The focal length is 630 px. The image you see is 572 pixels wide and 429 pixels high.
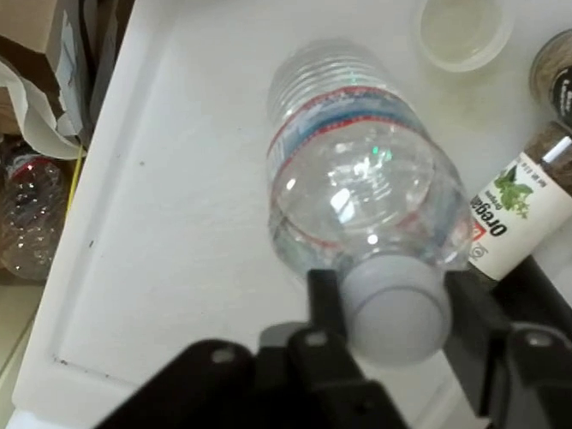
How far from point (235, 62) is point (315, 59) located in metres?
0.059

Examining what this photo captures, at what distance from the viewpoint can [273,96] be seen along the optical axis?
0.290 metres

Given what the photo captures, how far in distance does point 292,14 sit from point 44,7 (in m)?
0.222

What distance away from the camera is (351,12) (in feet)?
1.023

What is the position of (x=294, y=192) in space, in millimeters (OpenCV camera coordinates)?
(3, -7, 190)

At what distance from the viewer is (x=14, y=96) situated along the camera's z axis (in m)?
0.469

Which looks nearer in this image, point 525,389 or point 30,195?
point 525,389

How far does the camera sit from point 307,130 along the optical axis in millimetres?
202

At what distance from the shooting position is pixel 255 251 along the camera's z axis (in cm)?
37.1

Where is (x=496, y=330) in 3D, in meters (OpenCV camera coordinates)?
(0.044, 0.025, 0.133)

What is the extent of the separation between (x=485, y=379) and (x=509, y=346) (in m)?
0.015

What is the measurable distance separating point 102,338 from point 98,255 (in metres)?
0.062

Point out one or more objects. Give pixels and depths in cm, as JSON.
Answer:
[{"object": "bottle", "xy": [359, 164], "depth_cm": 18.4}, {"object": "blue-and-white label", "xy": [354, 112], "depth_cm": 20.0}, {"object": "oregano jar", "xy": [534, 205], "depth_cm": 31.7}, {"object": "small translucent dish", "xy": [463, 21], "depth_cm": 30.9}, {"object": "white board", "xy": [149, 279], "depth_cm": 37.8}, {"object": "cap", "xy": [402, 322], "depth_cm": 15.3}]

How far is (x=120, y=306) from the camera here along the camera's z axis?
0.386 metres

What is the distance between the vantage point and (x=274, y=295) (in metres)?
0.385

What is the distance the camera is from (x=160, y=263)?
1.224 ft

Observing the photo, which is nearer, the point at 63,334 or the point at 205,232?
the point at 205,232

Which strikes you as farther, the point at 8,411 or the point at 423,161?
the point at 8,411
